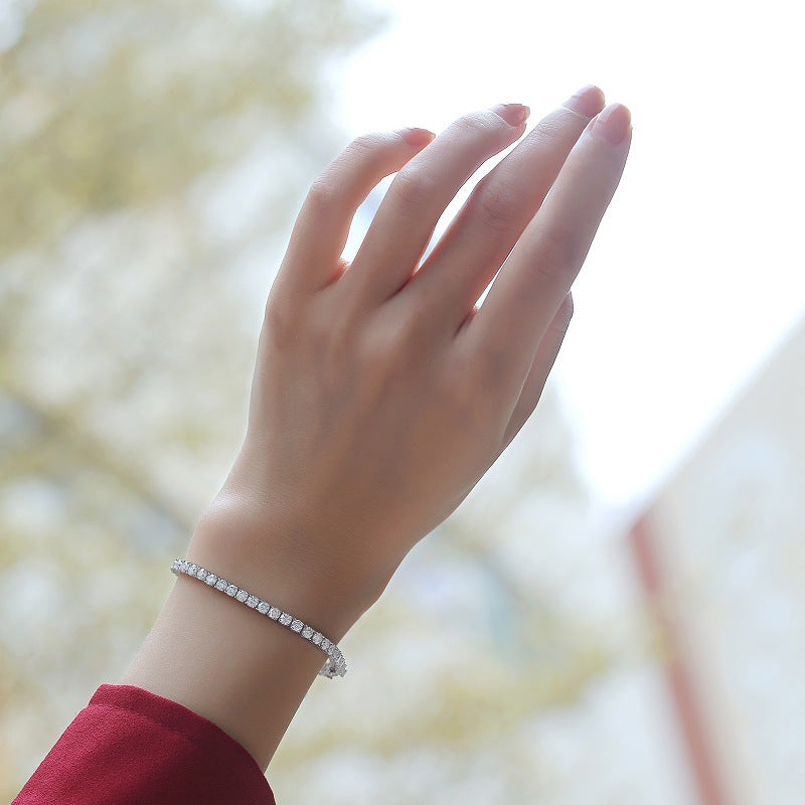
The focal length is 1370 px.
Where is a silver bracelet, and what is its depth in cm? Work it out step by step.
Pixel: (271, 612)
Edges: (174, 559), (345, 664)
Apparent size = √((345 - 174)² + (664 - 559)²) = 201 px
True size ≈ 6.0 cm
Depth = focal length · true size / apparent size = 1370 · 6.0 / 201 = 40.9 cm
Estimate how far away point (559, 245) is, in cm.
41.1
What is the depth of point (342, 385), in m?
0.42
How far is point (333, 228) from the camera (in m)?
0.43
